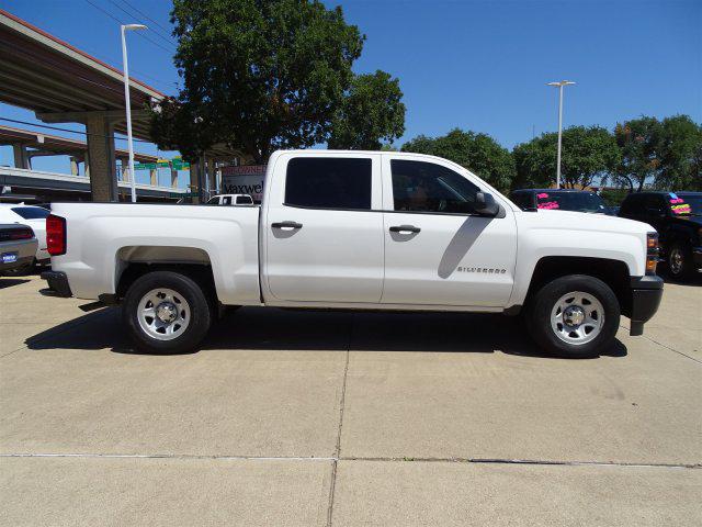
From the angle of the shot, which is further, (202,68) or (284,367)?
(202,68)

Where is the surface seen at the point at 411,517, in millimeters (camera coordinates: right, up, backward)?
(321, -1341, -2676)

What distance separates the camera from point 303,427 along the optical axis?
366cm

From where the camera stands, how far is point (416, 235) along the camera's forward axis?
496cm

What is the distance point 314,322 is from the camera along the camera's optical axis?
262 inches

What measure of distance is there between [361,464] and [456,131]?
57.9 m

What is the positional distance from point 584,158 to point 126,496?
45.9m

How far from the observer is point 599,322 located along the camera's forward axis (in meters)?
5.15

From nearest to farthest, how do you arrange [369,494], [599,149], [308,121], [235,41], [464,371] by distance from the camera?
[369,494] < [464,371] < [235,41] < [308,121] < [599,149]

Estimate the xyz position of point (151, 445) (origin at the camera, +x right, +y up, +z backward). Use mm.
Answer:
(-1339, -1221, -3408)

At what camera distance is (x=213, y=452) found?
3314 mm

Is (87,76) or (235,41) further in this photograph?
(87,76)

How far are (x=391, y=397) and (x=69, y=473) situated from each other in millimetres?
2326

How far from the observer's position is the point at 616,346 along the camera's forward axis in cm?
577

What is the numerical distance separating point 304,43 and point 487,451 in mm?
20151

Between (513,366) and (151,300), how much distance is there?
3.72m

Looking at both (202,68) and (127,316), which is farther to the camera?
(202,68)

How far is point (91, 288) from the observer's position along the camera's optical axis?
203 inches

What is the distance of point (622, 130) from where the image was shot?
4775 cm

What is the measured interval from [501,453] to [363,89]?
22899 mm

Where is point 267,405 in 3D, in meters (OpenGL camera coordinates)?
(-0.67, -1.13, -4.04)

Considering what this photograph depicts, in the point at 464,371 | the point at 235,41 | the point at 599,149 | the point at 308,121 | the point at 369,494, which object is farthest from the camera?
the point at 599,149

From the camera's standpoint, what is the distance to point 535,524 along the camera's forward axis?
2625 millimetres
